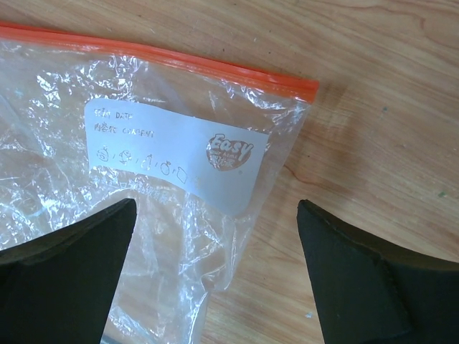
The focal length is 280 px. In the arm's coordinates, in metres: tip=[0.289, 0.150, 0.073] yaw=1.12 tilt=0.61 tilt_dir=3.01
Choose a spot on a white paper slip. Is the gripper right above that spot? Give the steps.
White paper slip: pixel (211, 159)
Spot straight below the gripper: (223, 194)
Gap right in the picture ~ -0.008 m
Gap up in the picture ~ 0.021 m
Picture right, in the arm's axes = (cos(yaw), sin(yaw)) = (cos(1.12), sin(1.12)) = (0.436, 0.900)
Picture up, in the arm's axes = (-sin(yaw), cos(yaw)) = (-0.900, 0.436)
Move = gap right * picture right + gap up * picture up = -0.008 * (0.436, 0.900) + 0.021 * (-0.900, 0.436) = (-0.022, 0.002) m
Target = tip + move = (0.289, 0.150) + (-0.022, 0.002) = (0.267, 0.152) m
Distance to move = sqrt((-0.022)**2 + 0.002**2) = 0.022 m
Lined up (within 0.02 m)? 0.022 >= 0.02, so no
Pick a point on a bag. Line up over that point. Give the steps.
Bag: pixel (109, 121)
Spot straight below the gripper: (223, 194)
Gap right in the picture ~ -0.095 m
Gap up in the picture ~ 0.037 m
Picture right, in the arm's axes = (cos(yaw), sin(yaw)) = (cos(1.12), sin(1.12)) = (0.436, 0.900)
Picture up, in the arm's axes = (-sin(yaw), cos(yaw)) = (-0.900, 0.436)
Move = gap right * picture right + gap up * picture up = -0.095 * (0.436, 0.900) + 0.037 * (-0.900, 0.436) = (-0.075, -0.069) m
Target = tip + move = (0.289, 0.150) + (-0.075, -0.069) = (0.214, 0.081) m
Distance to move = sqrt((-0.075)**2 + (-0.069)**2) = 0.102 m
Lined up before moving (within 0.02 m)? 0.102 >= 0.02, so no
